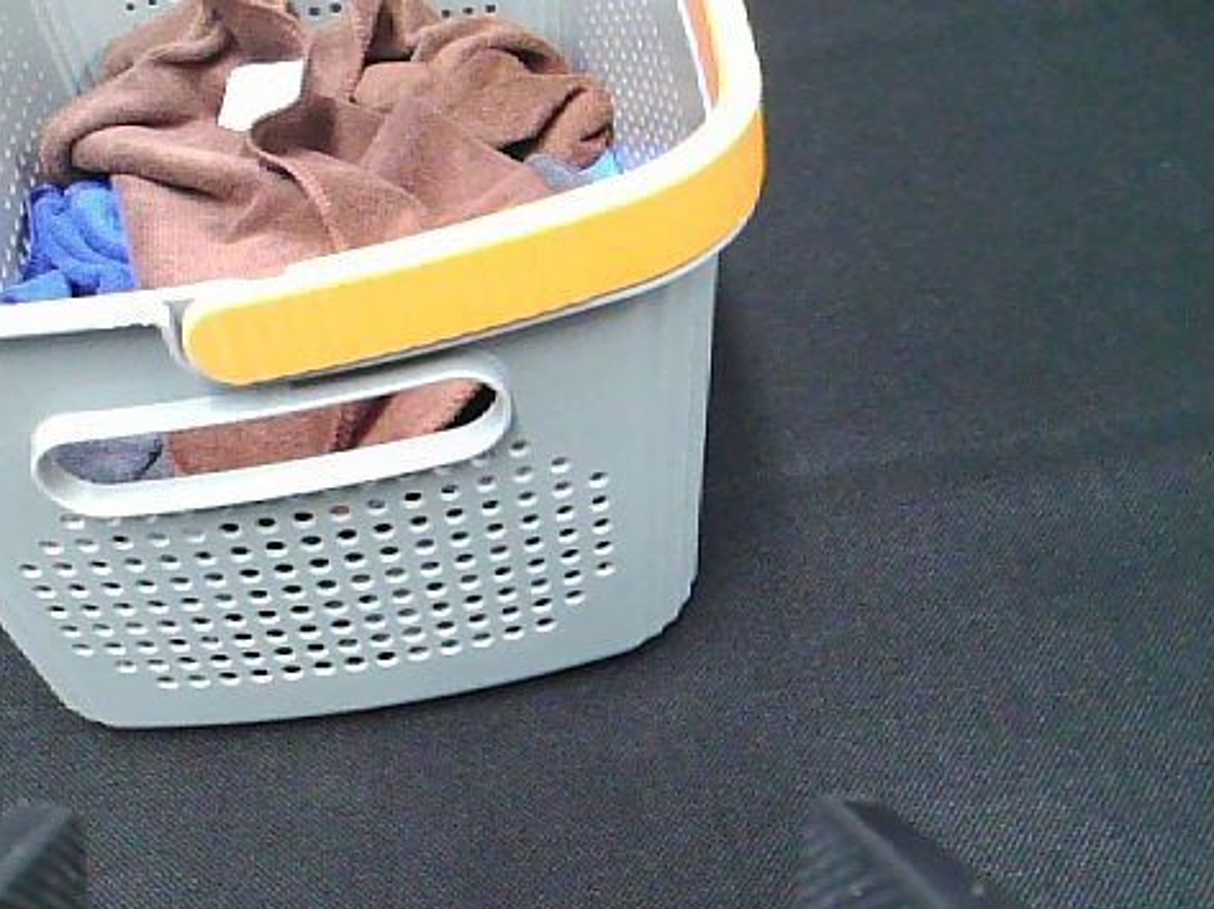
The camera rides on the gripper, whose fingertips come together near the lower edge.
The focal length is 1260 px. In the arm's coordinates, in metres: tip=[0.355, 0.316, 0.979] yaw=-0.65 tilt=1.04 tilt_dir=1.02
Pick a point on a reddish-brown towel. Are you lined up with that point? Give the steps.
Reddish-brown towel: at (314, 142)
Where the gripper would land if it went straight down: below the picture
Gap right in the picture ≈ -0.074 m
Gap up in the picture ≈ 0.388 m
Picture right, in the arm's axes = (cos(yaw), sin(yaw)) = (cos(-0.65), sin(-0.65)) = (0.796, -0.605)
Picture up, in the arm's axes = (-sin(yaw), cos(yaw)) = (0.605, 0.796)
Move = gap right × picture right + gap up × picture up = -0.074 × (0.796, -0.605) + 0.388 × (0.605, 0.796) = (0.176, 0.354) m
Goal = tip + move = (0.355, 0.316) + (0.176, 0.354) = (0.531, 0.670) m
Length of the move = √(0.176² + 0.354²) = 0.395 m
Lined up (within 0.02 m)? 0.395 ≥ 0.02, so no
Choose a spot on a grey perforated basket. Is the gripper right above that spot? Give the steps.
Grey perforated basket: at (363, 566)
Where the gripper would land if it went straight down: below the picture
Gap right in the picture ≈ -0.047 m
Gap up in the picture ≈ 0.174 m
Picture right, in the arm's axes = (cos(yaw), sin(yaw)) = (cos(-0.65), sin(-0.65)) = (0.796, -0.605)
Picture up, in the arm's axes = (-sin(yaw), cos(yaw)) = (0.605, 0.796)
Move = gap right × picture right + gap up × picture up = -0.047 × (0.796, -0.605) + 0.174 × (0.605, 0.796) = (0.068, 0.167) m
Goal = tip + move = (0.355, 0.316) + (0.068, 0.167) = (0.423, 0.483) m
Length of the move = √(0.068² + 0.167²) = 0.180 m
Lined up (within 0.02 m)? 0.180 ≥ 0.02, so no
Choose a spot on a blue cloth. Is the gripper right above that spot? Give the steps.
Blue cloth: at (83, 234)
Where the gripper would land if it went straight down: below the picture
Gap right in the picture ≈ -0.165 m
Gap up in the picture ≈ 0.358 m
Picture right, in the arm's axes = (cos(yaw), sin(yaw)) = (cos(-0.65), sin(-0.65)) = (0.796, -0.605)
Picture up, in the arm's axes = (-sin(yaw), cos(yaw)) = (0.605, 0.796)
Move = gap right × picture right + gap up × picture up = -0.165 × (0.796, -0.605) + 0.358 × (0.605, 0.796) = (0.085, 0.385) m
Goal = tip + move = (0.355, 0.316) + (0.085, 0.385) = (0.440, 0.701) m
Length of the move = √(0.085² + 0.385²) = 0.394 m
Lined up (within 0.02 m)? 0.394 ≥ 0.02, so no
